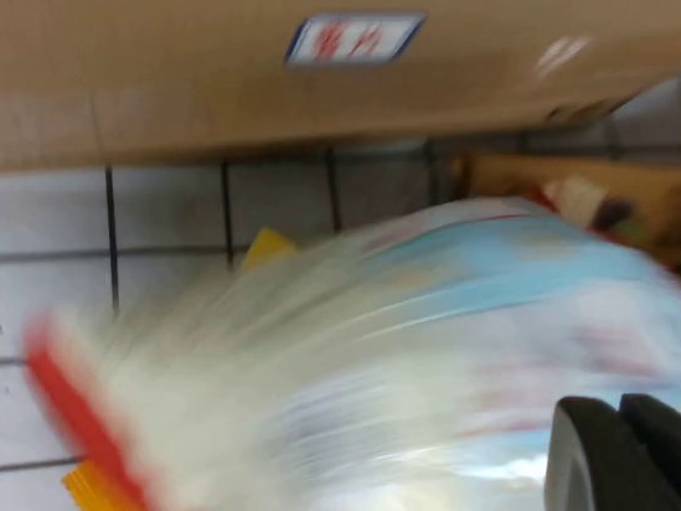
**Question:** depth from camera for the spot at pixel (52, 463)
**Answer:** roughly 0.288 meters

**Question:** Estimate the true distance between the spot at pixel (455, 139) and the spot at pixel (586, 471).
**Answer:** roughly 0.285 meters

**Question:** Which of the two, the spot at pixel (220, 79) or the spot at pixel (600, 484), is further from the camera?
**Answer:** the spot at pixel (220, 79)

